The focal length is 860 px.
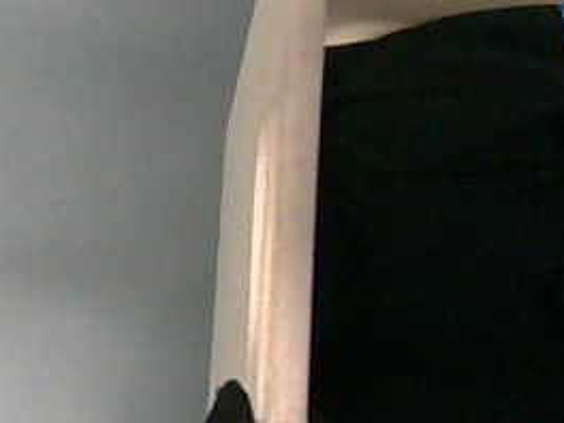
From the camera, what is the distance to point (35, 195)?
1.147ft

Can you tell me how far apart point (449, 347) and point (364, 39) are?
104mm

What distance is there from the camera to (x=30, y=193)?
34.9cm

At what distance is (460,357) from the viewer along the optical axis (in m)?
0.266

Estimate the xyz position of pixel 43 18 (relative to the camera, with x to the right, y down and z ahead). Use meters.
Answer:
(-0.103, -0.083, 0.361)

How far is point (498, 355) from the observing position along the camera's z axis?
0.268 metres

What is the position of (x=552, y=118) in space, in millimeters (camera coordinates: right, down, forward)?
(84, -29, 284)

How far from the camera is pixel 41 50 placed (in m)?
0.359

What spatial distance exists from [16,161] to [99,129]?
0.124 feet

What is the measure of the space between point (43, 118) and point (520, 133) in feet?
0.624

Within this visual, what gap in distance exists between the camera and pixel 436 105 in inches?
11.02

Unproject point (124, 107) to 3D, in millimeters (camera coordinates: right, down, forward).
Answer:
(-67, -44, 360)

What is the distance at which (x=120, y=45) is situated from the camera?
0.364 meters

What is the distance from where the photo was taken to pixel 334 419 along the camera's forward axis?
0.844ft

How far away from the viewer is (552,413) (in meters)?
0.266
